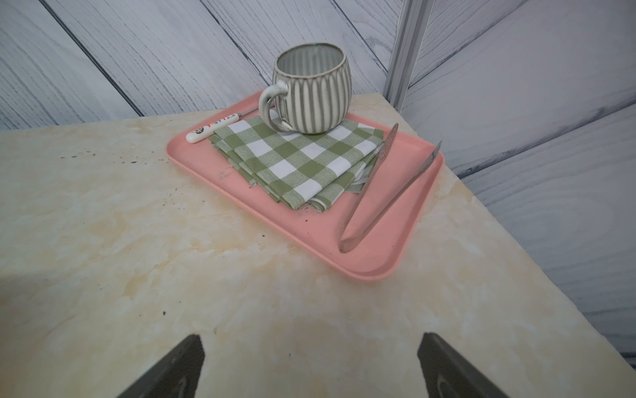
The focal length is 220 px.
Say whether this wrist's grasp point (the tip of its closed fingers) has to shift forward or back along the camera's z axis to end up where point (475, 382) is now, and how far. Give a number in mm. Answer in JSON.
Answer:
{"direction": "back", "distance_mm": 30}

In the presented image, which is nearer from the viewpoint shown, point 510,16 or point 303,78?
point 303,78

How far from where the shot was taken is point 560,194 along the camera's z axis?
0.229 m

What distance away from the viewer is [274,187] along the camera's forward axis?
0.740ft

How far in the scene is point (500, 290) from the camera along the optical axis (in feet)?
0.614

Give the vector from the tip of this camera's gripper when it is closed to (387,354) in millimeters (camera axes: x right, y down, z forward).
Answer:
(51, 45, 61)

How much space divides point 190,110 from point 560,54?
0.476m

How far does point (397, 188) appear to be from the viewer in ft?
0.810

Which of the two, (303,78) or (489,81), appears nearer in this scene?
(303,78)

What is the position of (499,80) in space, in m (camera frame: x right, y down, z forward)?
(0.224, -0.143, 0.268)

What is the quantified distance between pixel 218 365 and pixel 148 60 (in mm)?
396

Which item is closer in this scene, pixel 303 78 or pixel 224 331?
pixel 224 331

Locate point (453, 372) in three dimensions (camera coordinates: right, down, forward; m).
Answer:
(0.045, 0.049, 0.071)

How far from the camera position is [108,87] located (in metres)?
0.338

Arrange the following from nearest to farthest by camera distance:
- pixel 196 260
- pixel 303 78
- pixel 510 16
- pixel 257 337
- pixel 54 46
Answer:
pixel 257 337, pixel 196 260, pixel 303 78, pixel 510 16, pixel 54 46

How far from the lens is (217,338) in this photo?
0.523 feet

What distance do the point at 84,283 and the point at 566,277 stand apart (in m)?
0.446

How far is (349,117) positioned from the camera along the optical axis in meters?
0.333

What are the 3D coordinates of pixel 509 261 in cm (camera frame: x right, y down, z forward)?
(18.1, 4.6, 20.6)

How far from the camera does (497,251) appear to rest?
0.211m

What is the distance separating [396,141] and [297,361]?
27.1 centimetres

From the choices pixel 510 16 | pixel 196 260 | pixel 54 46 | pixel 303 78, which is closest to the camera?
pixel 196 260

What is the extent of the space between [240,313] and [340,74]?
9.18 inches

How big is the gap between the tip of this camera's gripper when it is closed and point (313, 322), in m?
0.078

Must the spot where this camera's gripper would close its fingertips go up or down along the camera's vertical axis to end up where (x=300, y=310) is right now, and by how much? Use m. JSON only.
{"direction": "down", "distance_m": 0.024}

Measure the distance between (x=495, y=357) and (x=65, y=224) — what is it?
384 mm

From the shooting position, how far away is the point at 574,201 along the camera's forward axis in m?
0.220
